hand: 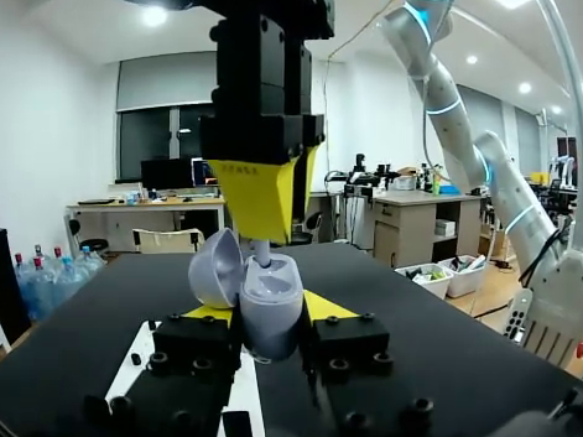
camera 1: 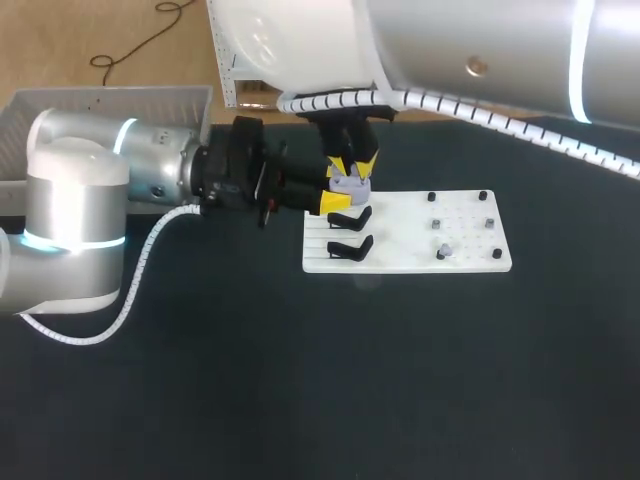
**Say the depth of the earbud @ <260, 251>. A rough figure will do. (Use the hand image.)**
The image puts the earbud @ <260, 251> at a depth of 0.11 meters.

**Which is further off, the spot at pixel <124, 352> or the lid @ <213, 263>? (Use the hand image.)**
When the spot at pixel <124, 352> and the lid @ <213, 263> are compared by camera distance, the farther is the spot at pixel <124, 352>.

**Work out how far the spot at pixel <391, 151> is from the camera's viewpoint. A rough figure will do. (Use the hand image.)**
The spot at pixel <391, 151> appears at a camera distance of 2.91 meters.

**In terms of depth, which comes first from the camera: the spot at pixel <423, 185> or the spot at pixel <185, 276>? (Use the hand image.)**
When the spot at pixel <423, 185> and the spot at pixel <185, 276> are compared by distance to the camera, the closer is the spot at pixel <185, 276>.

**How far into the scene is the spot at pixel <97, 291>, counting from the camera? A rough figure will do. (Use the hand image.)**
Measured from the camera, the spot at pixel <97, 291> is 0.40 meters away.

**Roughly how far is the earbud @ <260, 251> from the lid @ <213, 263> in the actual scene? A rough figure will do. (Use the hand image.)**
The direct distance between the earbud @ <260, 251> and the lid @ <213, 263> works out to 0.02 meters.

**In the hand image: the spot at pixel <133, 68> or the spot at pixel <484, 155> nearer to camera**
Between the spot at pixel <133, 68> and the spot at pixel <484, 155>, the one that comes first in depth is the spot at pixel <484, 155>.

